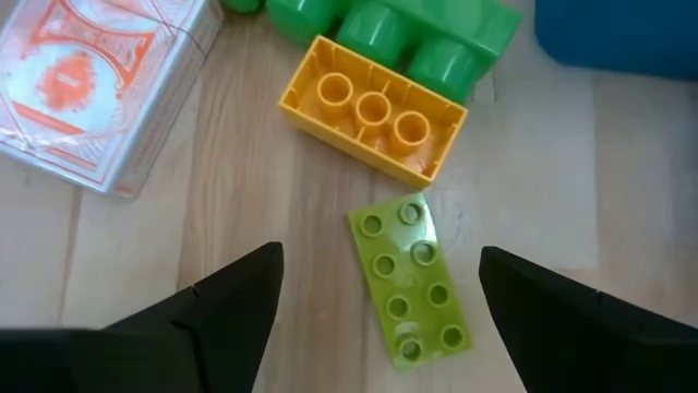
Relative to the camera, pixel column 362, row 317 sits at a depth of 14 cm.
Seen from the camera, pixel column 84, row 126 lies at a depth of 13 cm.
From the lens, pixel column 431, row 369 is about 14 cm away.
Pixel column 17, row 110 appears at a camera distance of 13 cm.
